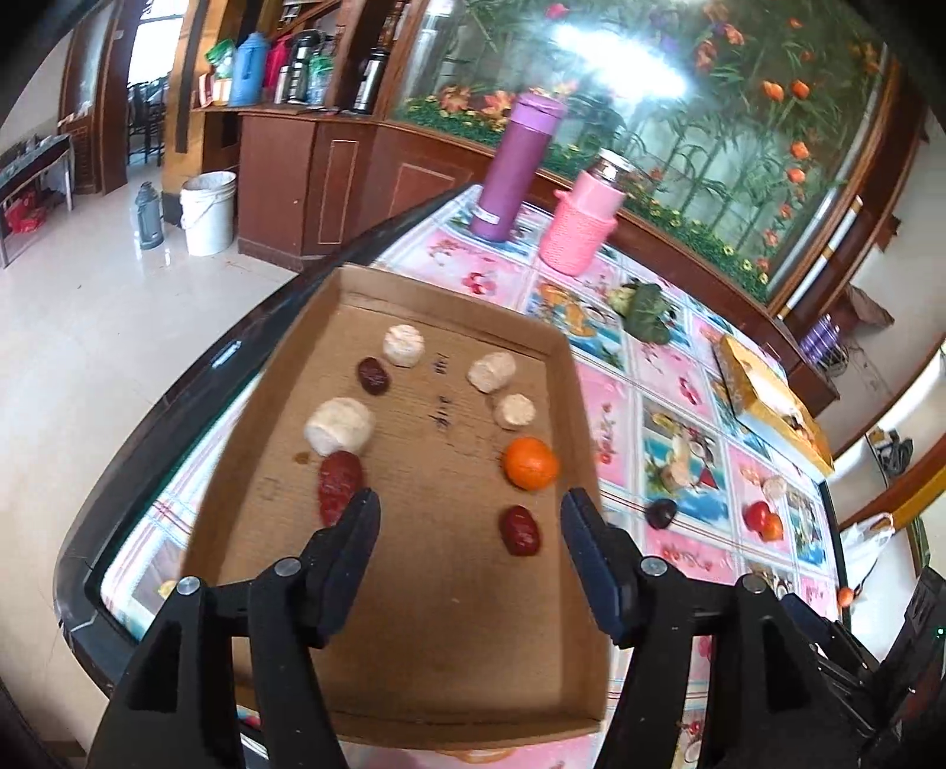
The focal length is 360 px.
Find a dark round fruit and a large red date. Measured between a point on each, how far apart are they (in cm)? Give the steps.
Dark round fruit: pixel (372, 375), depth ≈ 23.8 cm
Large red date: pixel (340, 474), depth ≈ 17.6 cm
Gap in the image plane ≈ 5.4 cm
Depth gap = 23.8 − 17.6 = 6.2 cm
Total distance = √(gap in the image plane² + depth gap²) = √(5.4² + 6.2²) = 8.2 cm
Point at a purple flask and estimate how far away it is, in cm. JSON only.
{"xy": [533, 121], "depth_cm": 35.0}
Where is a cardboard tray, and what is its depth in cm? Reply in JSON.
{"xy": [465, 645], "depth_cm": 16.0}
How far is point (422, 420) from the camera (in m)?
0.24
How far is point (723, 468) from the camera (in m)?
0.33
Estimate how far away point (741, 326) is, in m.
1.24
